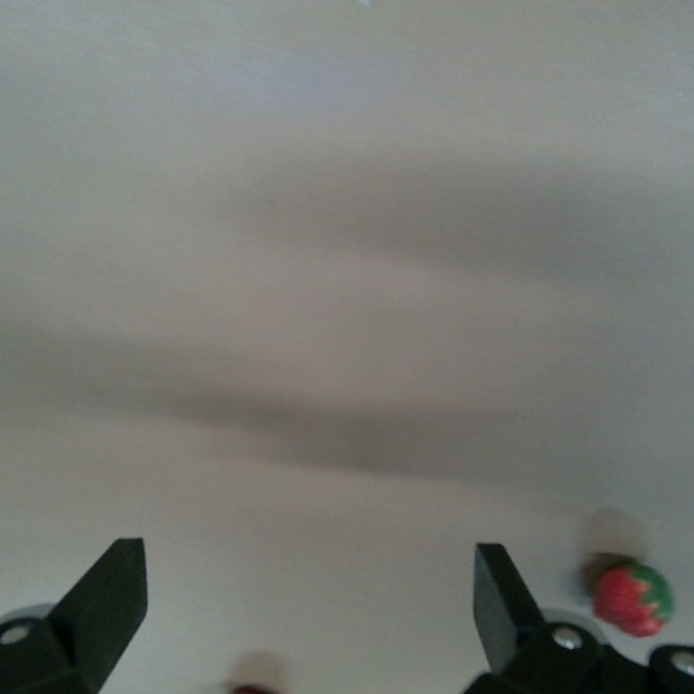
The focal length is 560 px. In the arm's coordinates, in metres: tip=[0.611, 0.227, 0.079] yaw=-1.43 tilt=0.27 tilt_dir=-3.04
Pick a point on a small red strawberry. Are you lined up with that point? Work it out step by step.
Small red strawberry: at (632, 600)
Spot straight below the gripper: (326, 417)
Offset right in the picture: about 0.139 m
Offset up in the picture: about -0.087 m
Picture right, in the arm's axes = (cos(yaw), sin(yaw)) = (cos(-1.43), sin(-1.43)) = (0.140, -0.990)
Picture up, in the arm's axes = (-sin(yaw), cos(yaw)) = (0.990, 0.140)
Move = offset right * picture right + offset up * picture up = 0.139 * (0.140, -0.990) + (-0.087) * (0.990, 0.140) = (-0.067, -0.150) m
New position = tip + move = (0.611, 0.227) + (-0.067, -0.150) = (0.544, 0.077) m
Length of the move = sqrt((-0.067)^2 + (-0.150)^2) = 0.164 m
Lined up (within 0.02 m)? 0.164 >= 0.02, so no
